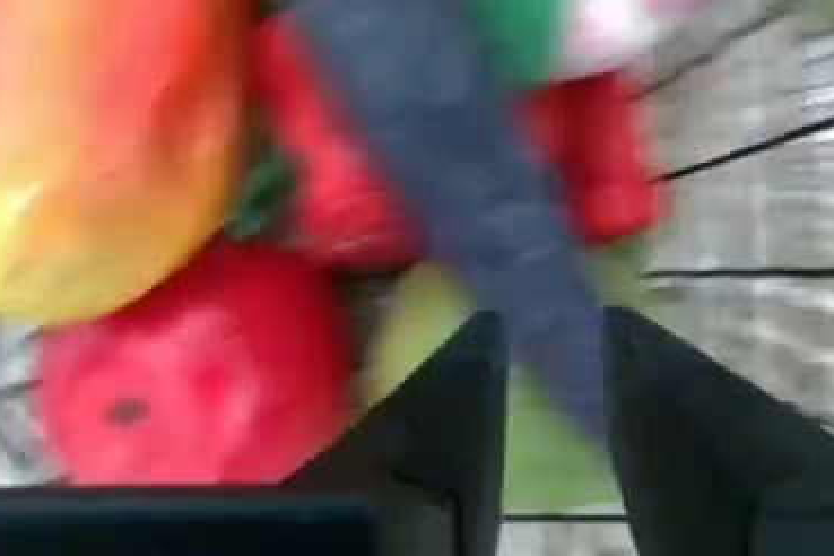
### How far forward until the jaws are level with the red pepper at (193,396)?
0.038 metres

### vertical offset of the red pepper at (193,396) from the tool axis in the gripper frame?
Down: 0.035 metres

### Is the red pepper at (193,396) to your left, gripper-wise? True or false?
True

